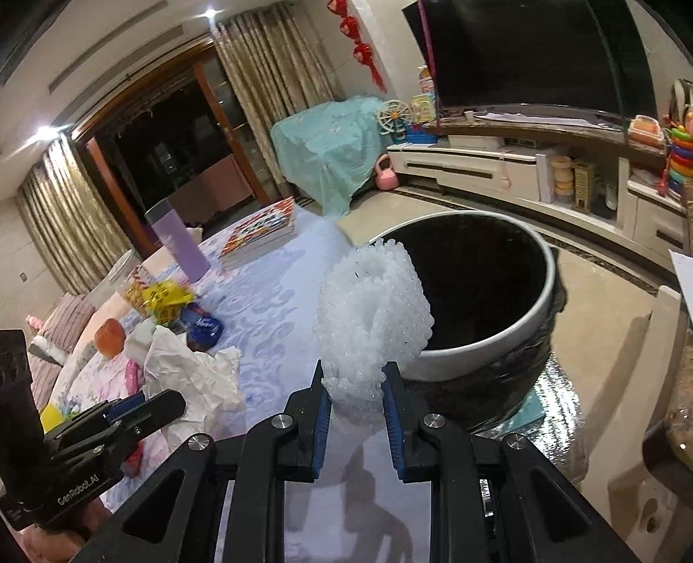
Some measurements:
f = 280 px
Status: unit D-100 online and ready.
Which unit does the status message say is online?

D-100

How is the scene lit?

It is lit by bright indoor ceiling lights, while the area beyond the glass door is dark.

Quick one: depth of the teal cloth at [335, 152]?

Around 178 cm.

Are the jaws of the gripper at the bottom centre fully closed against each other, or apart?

They are apart, with a bunched white bubbly material between them.

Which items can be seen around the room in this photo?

Curtains, a television, a lined round container, a purple cylinder, crumpled paper, toys and a covered table.

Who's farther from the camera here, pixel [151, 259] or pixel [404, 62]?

Pixel [151, 259] is deeper.

